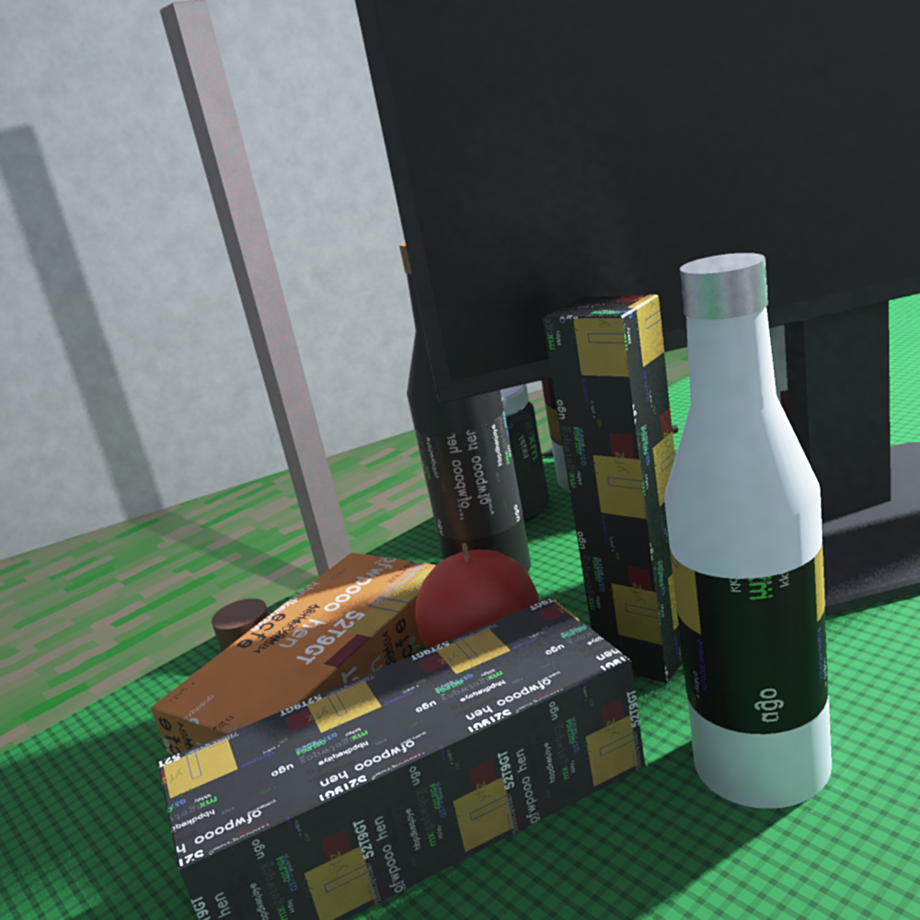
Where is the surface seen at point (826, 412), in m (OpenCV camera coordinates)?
(0.230, -0.030, 0.558)

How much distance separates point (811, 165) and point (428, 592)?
0.319 metres

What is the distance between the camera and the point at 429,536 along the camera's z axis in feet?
2.268

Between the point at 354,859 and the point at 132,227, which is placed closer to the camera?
the point at 354,859

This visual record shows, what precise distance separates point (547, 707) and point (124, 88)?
2944 millimetres

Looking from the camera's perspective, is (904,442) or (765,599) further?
(904,442)

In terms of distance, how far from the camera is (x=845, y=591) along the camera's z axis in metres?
0.504

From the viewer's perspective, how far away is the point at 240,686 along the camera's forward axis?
488 millimetres

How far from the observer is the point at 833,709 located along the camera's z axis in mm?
432

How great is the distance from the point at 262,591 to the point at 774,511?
227.1 cm

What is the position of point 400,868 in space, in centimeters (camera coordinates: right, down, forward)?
(-2.5, 17.3, 37.6)

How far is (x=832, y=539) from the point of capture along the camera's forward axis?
558mm

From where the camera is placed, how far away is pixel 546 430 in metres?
3.222

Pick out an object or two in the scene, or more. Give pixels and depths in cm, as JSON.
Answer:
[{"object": "bottle", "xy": [746, 554], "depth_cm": 33.9}]

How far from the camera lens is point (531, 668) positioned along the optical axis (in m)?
0.406

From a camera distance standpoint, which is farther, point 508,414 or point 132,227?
point 132,227

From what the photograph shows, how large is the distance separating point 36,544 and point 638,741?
309.2 cm

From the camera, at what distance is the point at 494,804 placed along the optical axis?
1.271ft
